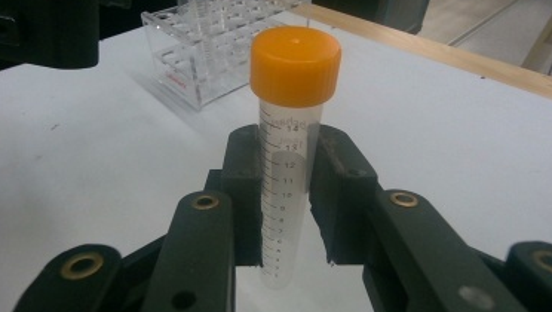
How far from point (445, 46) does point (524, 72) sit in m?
0.098

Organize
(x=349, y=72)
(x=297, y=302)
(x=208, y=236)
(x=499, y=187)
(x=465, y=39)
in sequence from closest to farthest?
(x=208, y=236) → (x=297, y=302) → (x=499, y=187) → (x=349, y=72) → (x=465, y=39)

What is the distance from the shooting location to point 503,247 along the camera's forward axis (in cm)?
21.0

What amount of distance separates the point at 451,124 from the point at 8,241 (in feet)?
1.185

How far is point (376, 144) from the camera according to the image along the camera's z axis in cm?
27.9

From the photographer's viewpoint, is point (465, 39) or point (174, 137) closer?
point (174, 137)

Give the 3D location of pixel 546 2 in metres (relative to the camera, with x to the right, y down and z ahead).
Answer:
(2.058, -1.170, 2.536)

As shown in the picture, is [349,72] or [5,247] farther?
[349,72]

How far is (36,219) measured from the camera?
21.6cm

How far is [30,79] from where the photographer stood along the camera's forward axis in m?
0.348

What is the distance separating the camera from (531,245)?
63 mm

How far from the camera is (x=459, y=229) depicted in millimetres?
219

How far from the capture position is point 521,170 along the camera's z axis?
260mm

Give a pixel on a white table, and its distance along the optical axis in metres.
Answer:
(468,140), 0.285 metres

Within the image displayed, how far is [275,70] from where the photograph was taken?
0.211ft

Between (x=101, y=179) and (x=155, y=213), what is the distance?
5.9 centimetres

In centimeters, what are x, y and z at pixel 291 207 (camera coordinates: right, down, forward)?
(0.5, 1.5, 9.6)

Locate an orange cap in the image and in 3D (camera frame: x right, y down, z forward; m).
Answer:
[294,66], at (0.004, -0.018, 0.064)

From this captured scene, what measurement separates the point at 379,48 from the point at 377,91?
0.102 metres
